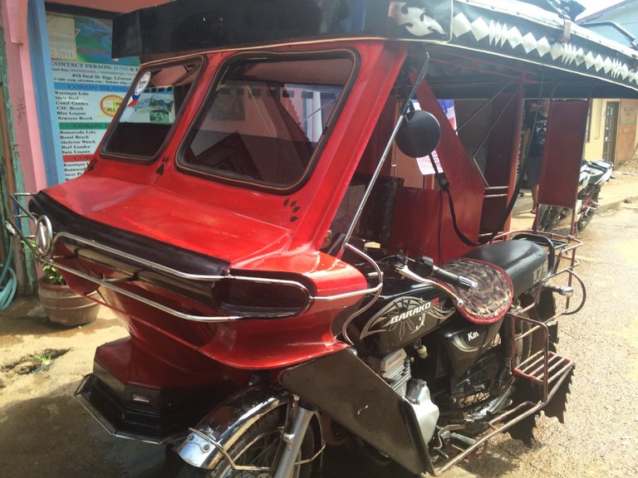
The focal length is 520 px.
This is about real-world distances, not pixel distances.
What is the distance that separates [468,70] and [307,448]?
111 inches

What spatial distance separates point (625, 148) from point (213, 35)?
62.3 feet

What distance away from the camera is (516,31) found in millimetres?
2340

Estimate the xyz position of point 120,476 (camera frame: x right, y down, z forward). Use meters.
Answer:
(-1.11, 1.33, 2.91)

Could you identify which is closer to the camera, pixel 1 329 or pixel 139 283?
pixel 139 283

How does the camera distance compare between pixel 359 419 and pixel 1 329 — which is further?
pixel 1 329

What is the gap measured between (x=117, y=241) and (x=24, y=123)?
357cm

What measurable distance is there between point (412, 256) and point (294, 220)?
5.52 ft

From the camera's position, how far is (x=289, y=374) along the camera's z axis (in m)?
1.83

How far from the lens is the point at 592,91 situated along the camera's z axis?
4.03 metres

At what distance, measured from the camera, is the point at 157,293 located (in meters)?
1.88

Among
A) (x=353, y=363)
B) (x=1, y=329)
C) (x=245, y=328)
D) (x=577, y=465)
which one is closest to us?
(x=245, y=328)

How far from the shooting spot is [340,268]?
179cm

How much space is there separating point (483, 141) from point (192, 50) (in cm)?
213

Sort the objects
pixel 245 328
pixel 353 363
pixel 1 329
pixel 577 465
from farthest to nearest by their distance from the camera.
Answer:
pixel 1 329 > pixel 577 465 > pixel 353 363 > pixel 245 328

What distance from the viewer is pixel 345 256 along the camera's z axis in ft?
8.41

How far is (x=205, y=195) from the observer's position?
2.27 metres

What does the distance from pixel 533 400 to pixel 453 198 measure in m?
1.37

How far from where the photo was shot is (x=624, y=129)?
17.5 m

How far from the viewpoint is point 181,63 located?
2.79 m

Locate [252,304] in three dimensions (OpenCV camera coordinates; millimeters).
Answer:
(-213, 208, 1658)

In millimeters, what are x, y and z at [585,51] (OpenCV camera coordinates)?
(1497, -1053, 2930)

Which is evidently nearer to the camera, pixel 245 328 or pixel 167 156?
pixel 245 328
